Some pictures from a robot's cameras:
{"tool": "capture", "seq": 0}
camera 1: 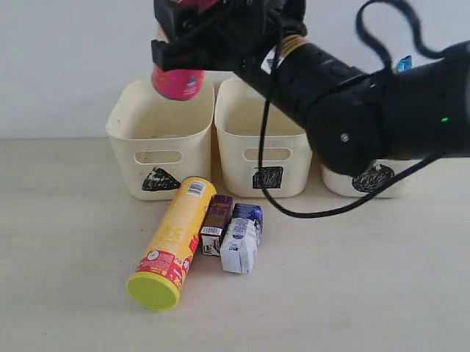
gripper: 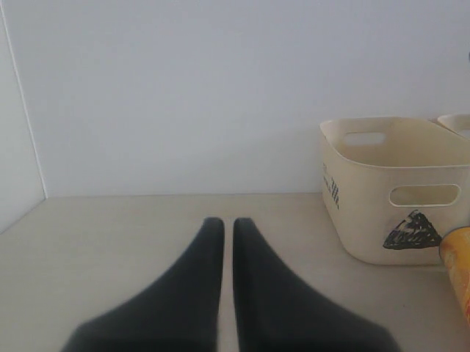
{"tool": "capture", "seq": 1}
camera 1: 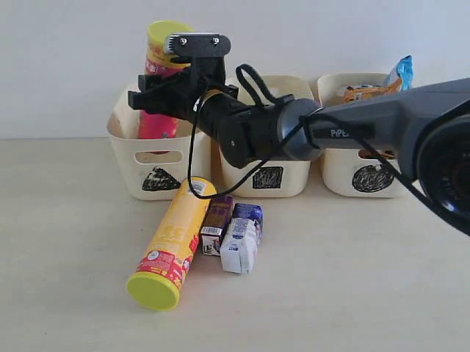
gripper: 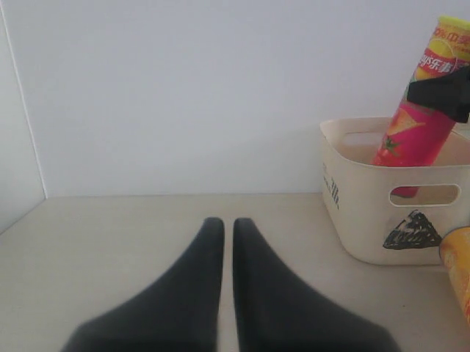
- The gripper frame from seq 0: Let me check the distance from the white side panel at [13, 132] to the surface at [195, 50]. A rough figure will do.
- 0.27 meters.
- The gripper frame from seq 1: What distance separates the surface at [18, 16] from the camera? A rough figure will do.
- 0.47 meters.
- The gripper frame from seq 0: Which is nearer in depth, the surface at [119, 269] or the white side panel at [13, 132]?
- The surface at [119, 269].
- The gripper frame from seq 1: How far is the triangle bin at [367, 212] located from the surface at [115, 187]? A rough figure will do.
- 0.38 meters.
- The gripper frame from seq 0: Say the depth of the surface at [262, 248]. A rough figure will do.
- 0.09 meters.
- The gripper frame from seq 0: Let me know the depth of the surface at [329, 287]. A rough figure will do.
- 0.34 meters.
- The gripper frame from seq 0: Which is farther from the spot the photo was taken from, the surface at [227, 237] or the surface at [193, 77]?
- The surface at [193, 77].
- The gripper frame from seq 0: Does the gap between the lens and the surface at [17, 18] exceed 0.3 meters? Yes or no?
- Yes.
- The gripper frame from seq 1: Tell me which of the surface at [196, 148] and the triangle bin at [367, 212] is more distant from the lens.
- The surface at [196, 148].
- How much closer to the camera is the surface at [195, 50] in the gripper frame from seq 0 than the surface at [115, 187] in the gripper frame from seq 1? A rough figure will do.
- 0.08 meters.
